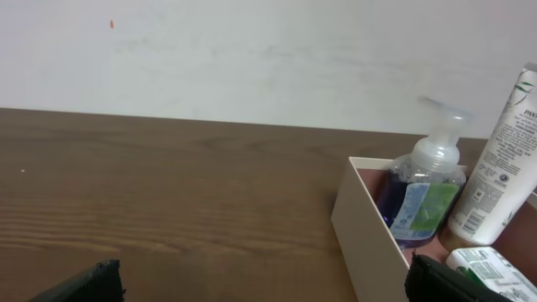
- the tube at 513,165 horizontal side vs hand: Right
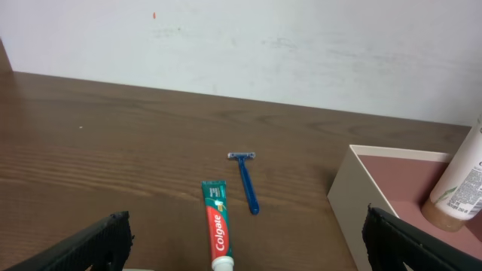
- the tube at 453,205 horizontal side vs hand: Right
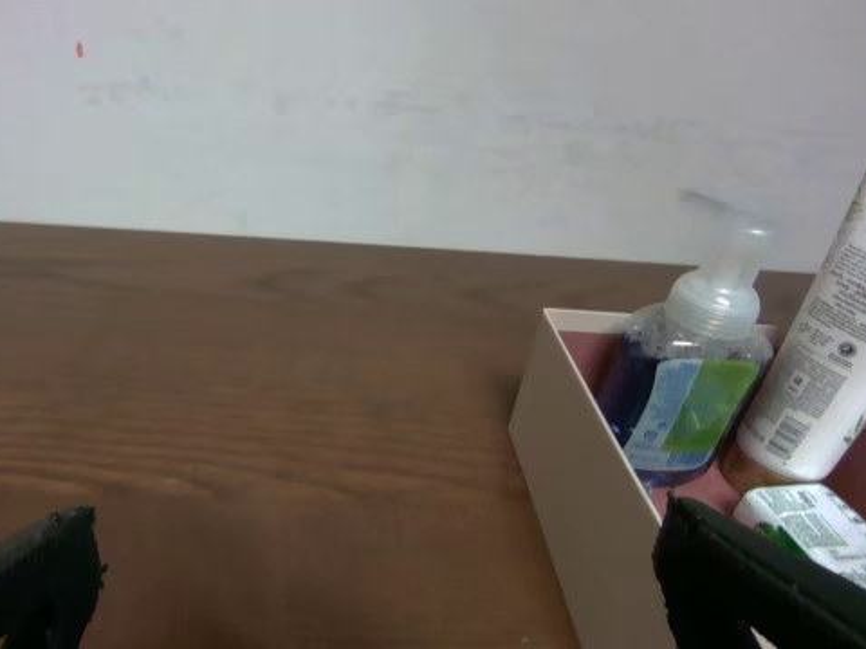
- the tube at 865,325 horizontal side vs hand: Right
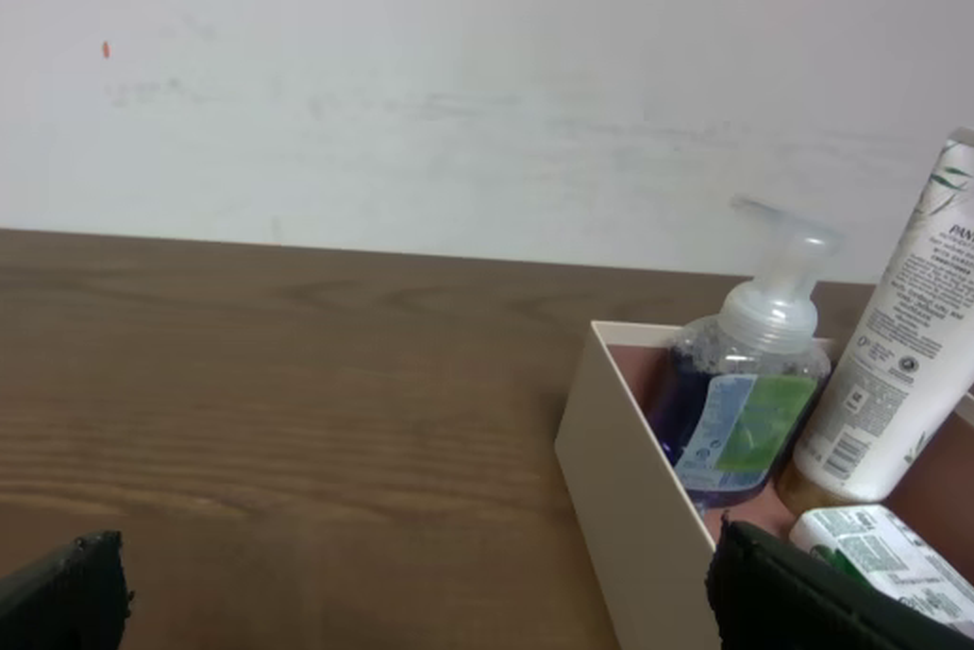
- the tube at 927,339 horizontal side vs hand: Right
